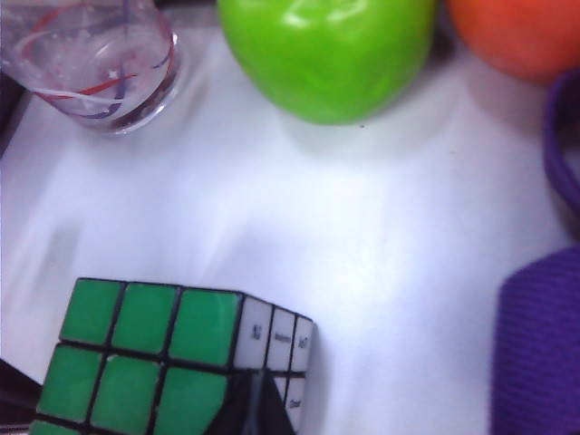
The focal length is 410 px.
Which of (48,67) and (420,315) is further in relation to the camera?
(48,67)

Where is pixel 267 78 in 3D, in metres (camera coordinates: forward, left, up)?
(0.150, 0.010, 0.050)

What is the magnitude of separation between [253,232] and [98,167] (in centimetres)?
10.5

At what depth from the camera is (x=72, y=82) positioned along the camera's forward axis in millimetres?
191

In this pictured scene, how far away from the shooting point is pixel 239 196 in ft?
0.61

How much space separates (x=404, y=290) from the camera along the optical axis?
0.489 feet

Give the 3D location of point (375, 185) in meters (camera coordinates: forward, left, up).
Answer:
(0.168, -0.033, 0.013)

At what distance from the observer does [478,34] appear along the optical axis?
133mm

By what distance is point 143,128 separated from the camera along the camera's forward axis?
22.4 cm

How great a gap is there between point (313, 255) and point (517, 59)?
9.7 cm

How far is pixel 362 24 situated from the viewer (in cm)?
12.7

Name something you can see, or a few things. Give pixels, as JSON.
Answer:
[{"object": "glass", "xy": [95, 64]}]

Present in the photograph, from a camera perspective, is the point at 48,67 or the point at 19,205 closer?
the point at 48,67

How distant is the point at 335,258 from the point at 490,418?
0.07 m

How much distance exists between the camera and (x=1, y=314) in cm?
20.6

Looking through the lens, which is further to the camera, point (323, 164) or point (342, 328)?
point (323, 164)

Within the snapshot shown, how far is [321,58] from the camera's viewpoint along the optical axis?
13.4 centimetres

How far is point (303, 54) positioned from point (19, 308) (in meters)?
0.18
